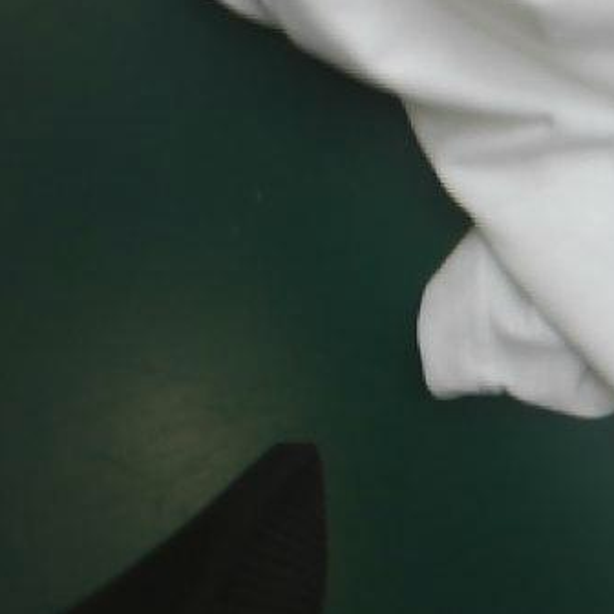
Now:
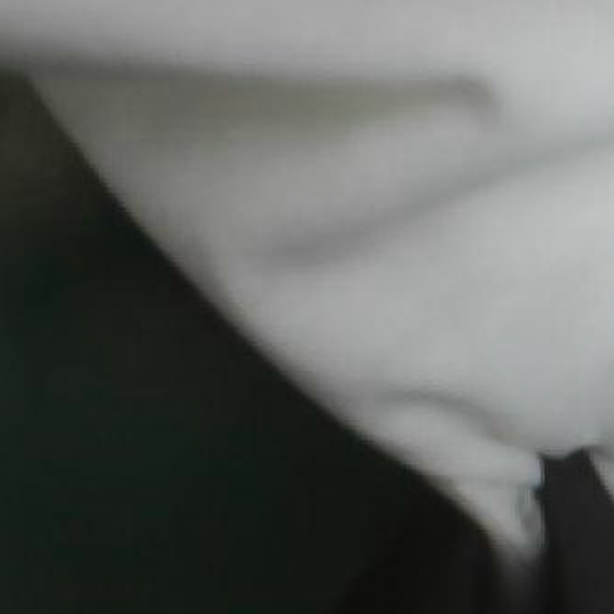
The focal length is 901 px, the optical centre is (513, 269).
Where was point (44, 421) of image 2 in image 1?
[386, 273]
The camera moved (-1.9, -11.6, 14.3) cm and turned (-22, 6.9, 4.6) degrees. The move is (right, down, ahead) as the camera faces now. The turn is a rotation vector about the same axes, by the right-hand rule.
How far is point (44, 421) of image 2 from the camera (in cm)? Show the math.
Same point in image 1: (386, 273)
Lens distortion: too large to triangulate
Estimated depth ≈ 11.1 cm
